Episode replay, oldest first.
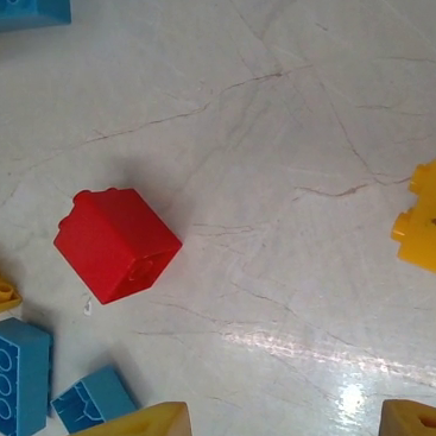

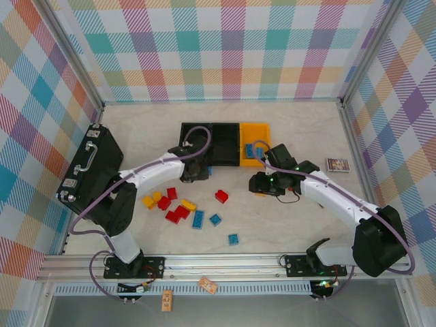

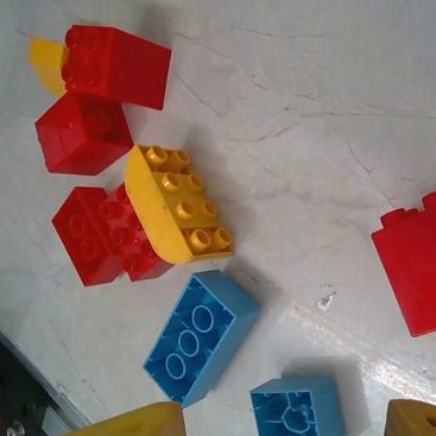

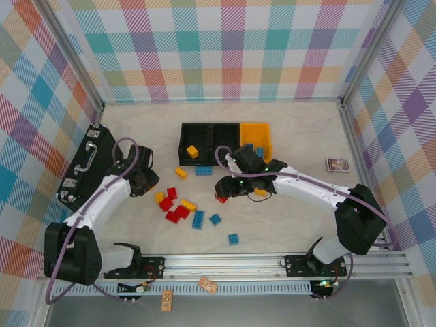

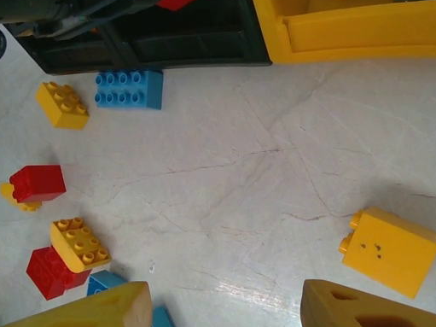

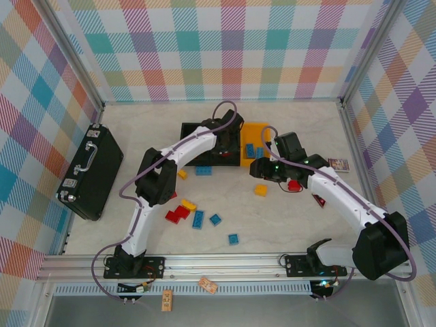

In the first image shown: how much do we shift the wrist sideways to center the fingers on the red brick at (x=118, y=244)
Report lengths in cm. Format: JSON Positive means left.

{"left_cm": 6.7}

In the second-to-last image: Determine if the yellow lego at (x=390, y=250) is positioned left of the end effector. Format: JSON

{"value": false}

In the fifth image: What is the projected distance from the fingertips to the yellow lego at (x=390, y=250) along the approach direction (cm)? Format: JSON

{"value_cm": 7.0}

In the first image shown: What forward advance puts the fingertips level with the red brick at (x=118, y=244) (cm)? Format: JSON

{"value_cm": 10.6}

